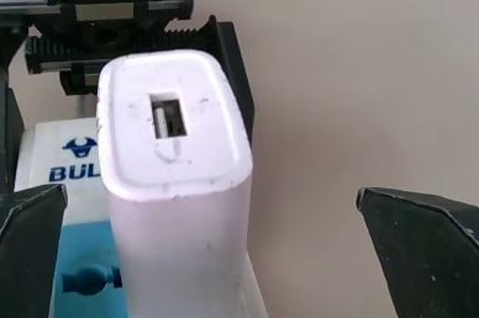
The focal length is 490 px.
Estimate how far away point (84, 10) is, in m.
0.16
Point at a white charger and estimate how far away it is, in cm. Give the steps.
Pixel: (174, 147)
Edges: (110, 208), (250, 190)
Size in pixels = √((250 - 110)² + (208 - 190)²) = 141 px
True size ≈ 2.3 cm
Distance from the camera = focal length × true size / size in pixels = 490 × 2.3 / 141 = 8.0 cm
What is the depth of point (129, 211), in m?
0.08
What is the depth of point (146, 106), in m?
0.09
